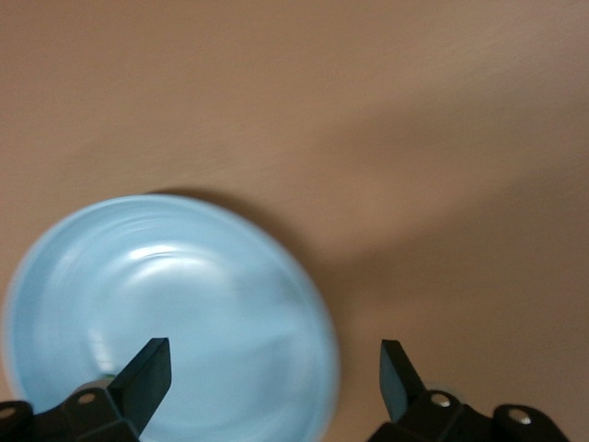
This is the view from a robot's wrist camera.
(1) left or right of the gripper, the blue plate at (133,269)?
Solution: left
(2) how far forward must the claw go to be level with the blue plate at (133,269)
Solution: roughly 5.9 cm
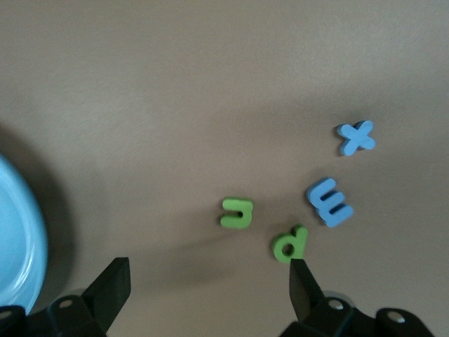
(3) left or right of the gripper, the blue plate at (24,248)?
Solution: left
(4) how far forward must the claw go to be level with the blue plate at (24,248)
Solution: roughly 5.3 cm
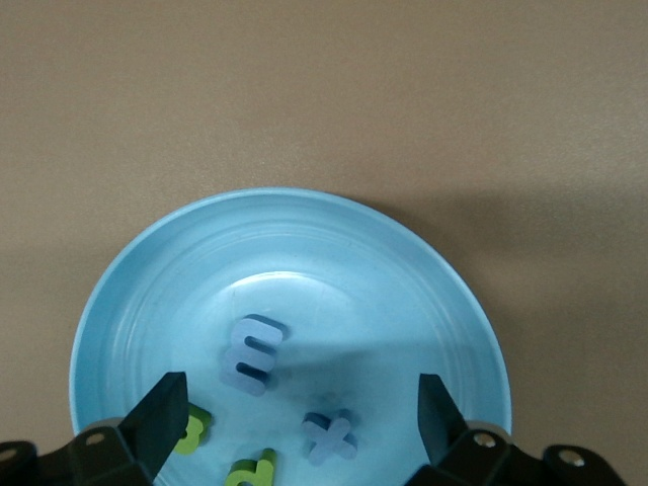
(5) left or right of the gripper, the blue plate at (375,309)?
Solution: right
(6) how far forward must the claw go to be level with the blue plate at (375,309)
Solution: roughly 2.4 cm
